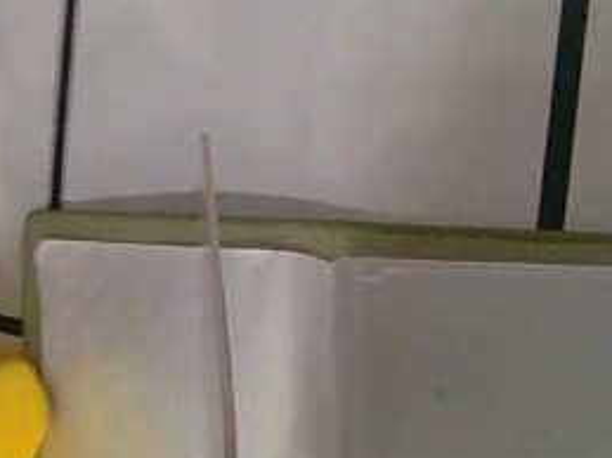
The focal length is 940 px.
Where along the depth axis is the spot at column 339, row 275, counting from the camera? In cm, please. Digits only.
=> 15.0
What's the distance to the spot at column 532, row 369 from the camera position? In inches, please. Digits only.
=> 5.2
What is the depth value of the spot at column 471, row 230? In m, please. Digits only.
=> 0.145
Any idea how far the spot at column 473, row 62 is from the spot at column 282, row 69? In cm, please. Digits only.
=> 3.4
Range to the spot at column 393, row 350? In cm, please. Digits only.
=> 14.1
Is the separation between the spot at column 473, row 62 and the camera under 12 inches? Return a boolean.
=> true
